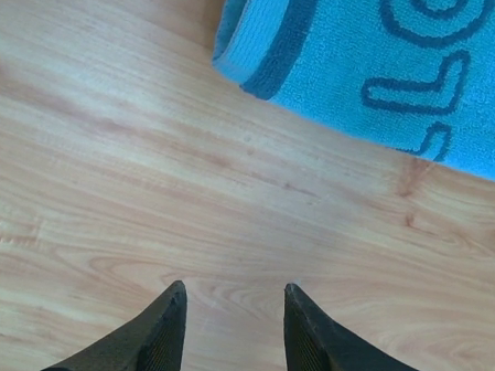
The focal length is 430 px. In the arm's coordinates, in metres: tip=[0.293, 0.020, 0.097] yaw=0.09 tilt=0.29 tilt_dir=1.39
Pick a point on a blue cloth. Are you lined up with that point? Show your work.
Blue cloth: pixel (452, 66)
Going straight down, the gripper lands at: (222, 181)
Gap right in the picture ≈ 0.101 m
Gap up in the picture ≈ 0.059 m
Picture right, in the arm's axes = (cos(yaw), sin(yaw)) = (cos(0.09), sin(0.09)) = (0.996, 0.090)
Picture up, in the arm's axes = (-sin(yaw), cos(yaw)) = (-0.090, 0.996)
Move = gap right * picture right + gap up * picture up = 0.101 * (0.996, 0.090) + 0.059 * (-0.090, 0.996) = (0.095, 0.068) m
New position = tip + move = (0.293, 0.020) + (0.095, 0.068) = (0.388, 0.088) m
Distance to move = sqrt(0.095^2 + 0.068^2) = 0.117 m
Lined up (within 0.02 m)? 0.117 >= 0.02, so no
